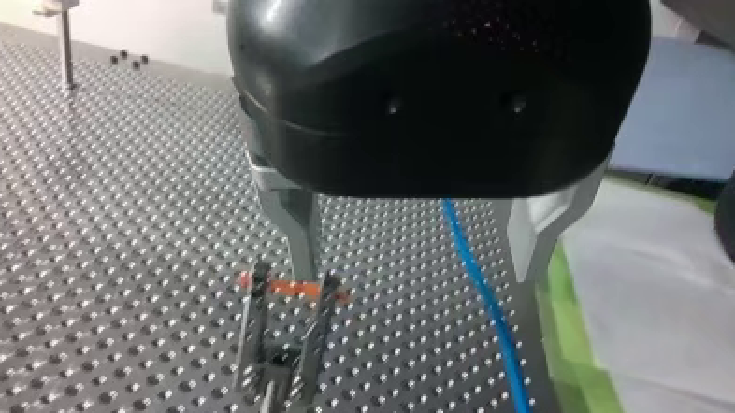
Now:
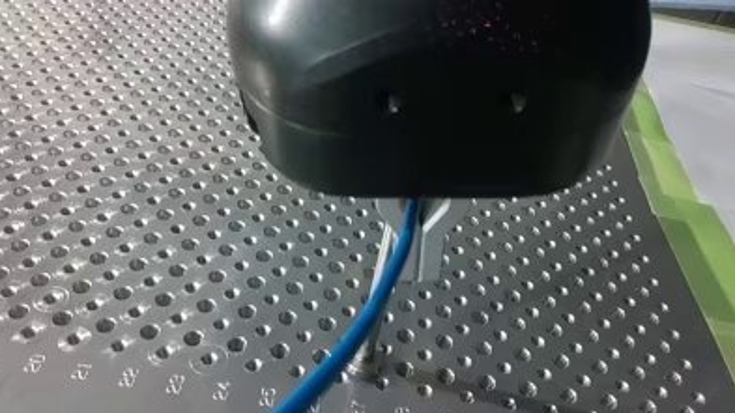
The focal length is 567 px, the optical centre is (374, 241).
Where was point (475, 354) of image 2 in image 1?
out of view
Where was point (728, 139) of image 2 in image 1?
[636, 301]
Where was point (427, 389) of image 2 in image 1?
out of view
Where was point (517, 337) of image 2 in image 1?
out of view
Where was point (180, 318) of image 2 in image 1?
out of view
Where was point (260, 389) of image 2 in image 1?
out of view
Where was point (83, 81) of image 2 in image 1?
[48, 217]
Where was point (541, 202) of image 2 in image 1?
[448, 359]
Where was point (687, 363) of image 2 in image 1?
out of view
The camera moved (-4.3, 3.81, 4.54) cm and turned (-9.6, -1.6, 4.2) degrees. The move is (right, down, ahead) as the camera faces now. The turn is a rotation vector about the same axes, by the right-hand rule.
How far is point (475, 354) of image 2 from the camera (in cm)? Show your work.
In image 1: out of view, so can't triangulate
Estimated depth ≈ 28.4 cm
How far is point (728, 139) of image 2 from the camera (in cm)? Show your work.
In image 1: (636, 301)
Lens distortion: small
With the camera's turn undone = (636, 301) rotated by (9.6, 1.6, -4.2) degrees = (656, 186)
Disparity in x = 656 − 728 = -72 px
Pixels from centre = 656 − 374 = 282 px
Depth = (focal length × move right − pixels from centre × move ahead) / disparity = (567 × (-4.3) − 282 × 4.54) / (-72) = (-2438.1 − 1280.28) / (-72) = -3718.38 / (-72) = 51.6 cm
